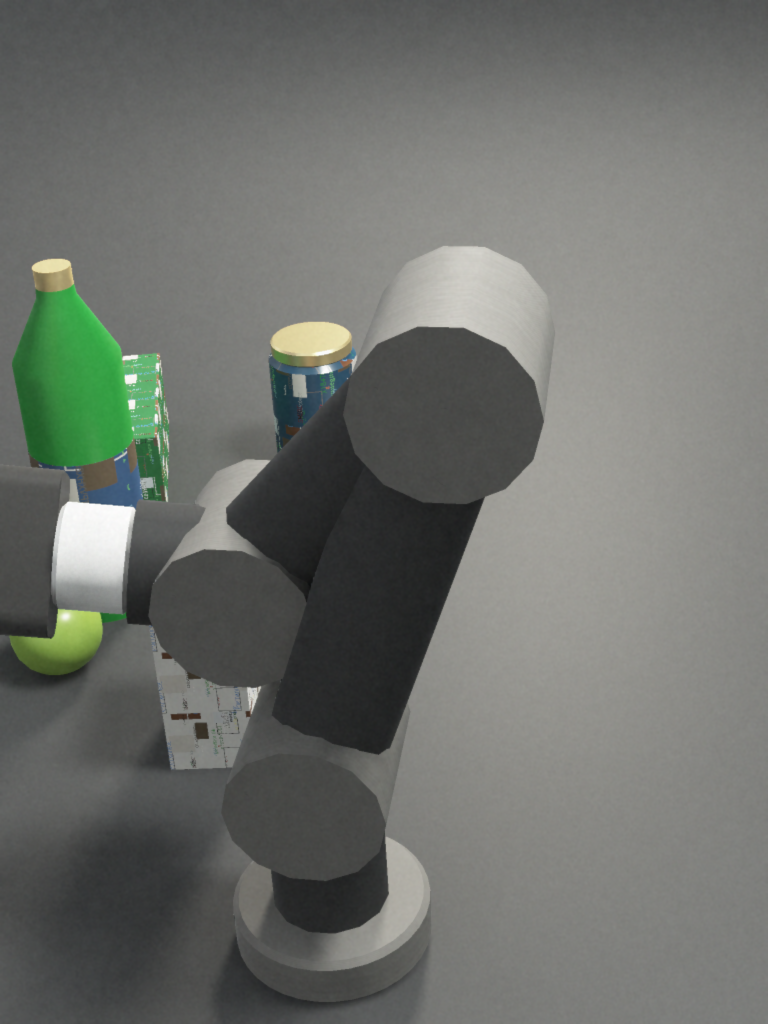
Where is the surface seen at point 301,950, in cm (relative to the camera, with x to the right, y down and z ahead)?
(-5.1, 26.9, 92.8)

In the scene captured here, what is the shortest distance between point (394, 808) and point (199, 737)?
0.155 meters

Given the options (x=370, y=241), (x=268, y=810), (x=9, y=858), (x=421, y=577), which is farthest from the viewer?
(x=370, y=241)

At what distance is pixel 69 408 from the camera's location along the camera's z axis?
47.49 inches

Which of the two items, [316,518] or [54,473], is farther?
[54,473]

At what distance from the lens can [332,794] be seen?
33.84 inches

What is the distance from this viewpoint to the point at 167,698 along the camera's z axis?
1.101m

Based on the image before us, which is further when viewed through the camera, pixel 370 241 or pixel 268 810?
pixel 370 241

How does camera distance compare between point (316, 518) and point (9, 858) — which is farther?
point (9, 858)

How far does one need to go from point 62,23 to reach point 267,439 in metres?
2.140

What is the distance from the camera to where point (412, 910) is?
953mm

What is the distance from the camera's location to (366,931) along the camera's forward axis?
0.939m

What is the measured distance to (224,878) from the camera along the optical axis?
40.73 inches

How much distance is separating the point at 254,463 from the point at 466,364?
248 millimetres

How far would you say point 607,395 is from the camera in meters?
1.644

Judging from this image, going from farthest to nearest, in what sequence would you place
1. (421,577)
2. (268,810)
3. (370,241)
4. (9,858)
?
(370,241)
(9,858)
(268,810)
(421,577)

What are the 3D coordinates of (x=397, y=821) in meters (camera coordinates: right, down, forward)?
(0.010, 0.220, 1.075)

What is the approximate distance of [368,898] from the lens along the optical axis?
36.95 inches

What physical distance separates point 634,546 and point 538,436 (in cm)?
67.3

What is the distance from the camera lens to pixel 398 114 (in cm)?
262.4

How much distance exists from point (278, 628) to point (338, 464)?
12.2 cm

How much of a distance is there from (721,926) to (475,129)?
1.796 meters

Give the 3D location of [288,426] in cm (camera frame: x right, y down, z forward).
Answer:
(-9.4, -8.4, 148.5)
